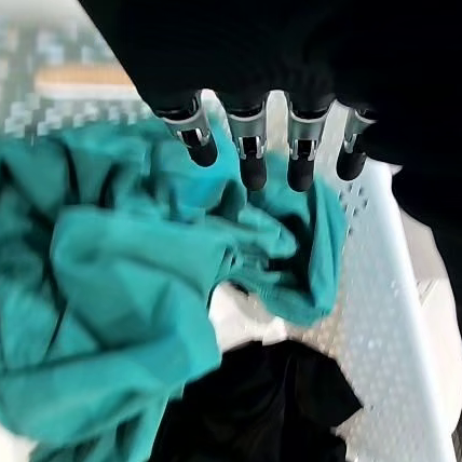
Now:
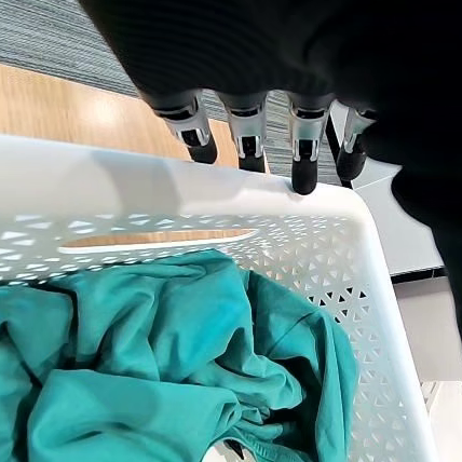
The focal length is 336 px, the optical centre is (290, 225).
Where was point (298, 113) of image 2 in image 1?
on the gripper
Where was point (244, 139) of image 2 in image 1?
on the gripper
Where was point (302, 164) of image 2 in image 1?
on the gripper
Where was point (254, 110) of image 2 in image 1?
on the gripper
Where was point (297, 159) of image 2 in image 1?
on the gripper
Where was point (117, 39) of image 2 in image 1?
on the gripper
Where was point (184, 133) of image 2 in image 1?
on the gripper
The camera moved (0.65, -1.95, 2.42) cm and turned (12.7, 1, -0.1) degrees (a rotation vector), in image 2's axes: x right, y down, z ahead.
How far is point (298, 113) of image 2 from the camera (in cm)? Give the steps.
In image 1: it moves with the camera, so can't triangulate
Depth by eye ≈ 12.3 cm
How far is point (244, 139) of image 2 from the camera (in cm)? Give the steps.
In image 1: it moves with the camera, so can't triangulate
Depth by eye ≈ 14.8 cm
